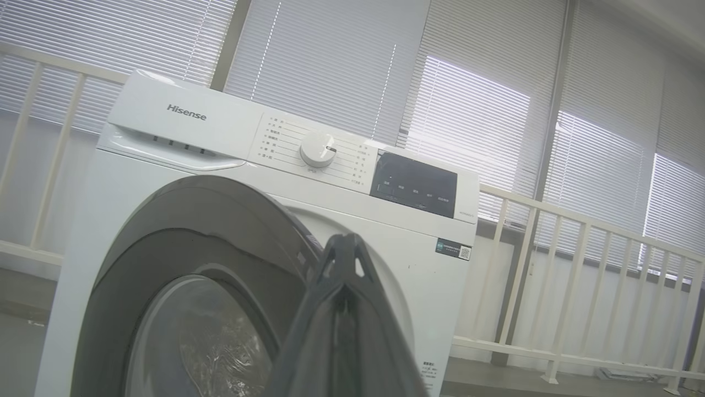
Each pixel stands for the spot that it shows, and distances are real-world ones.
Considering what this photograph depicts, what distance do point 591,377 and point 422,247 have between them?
5.646ft

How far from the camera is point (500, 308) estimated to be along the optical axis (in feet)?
4.11

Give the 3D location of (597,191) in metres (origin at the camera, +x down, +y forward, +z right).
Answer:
(-0.003, 1.446, 1.346)

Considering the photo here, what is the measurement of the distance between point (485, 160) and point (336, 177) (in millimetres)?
1162

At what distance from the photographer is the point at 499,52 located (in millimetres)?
1382

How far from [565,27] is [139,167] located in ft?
6.65

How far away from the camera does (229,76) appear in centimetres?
115.5

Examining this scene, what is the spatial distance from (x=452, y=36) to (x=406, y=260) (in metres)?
1.33

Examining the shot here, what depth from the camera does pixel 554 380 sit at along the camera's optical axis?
50.76 inches

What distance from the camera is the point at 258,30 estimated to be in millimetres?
1177

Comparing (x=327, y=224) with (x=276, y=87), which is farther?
(x=276, y=87)

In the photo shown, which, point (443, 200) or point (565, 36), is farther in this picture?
point (565, 36)

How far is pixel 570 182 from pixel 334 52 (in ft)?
4.54

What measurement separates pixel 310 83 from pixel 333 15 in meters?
0.34

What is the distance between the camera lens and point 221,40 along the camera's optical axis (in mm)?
1134

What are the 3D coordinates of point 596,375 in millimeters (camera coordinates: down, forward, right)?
(959, 1352, 1284)

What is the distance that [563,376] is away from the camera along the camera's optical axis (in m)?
1.32

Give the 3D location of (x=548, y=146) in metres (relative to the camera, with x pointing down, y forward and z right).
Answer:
(-0.239, 1.404, 1.033)

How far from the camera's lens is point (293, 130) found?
41.7 centimetres

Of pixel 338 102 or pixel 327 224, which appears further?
pixel 338 102

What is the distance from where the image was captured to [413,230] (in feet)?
1.44
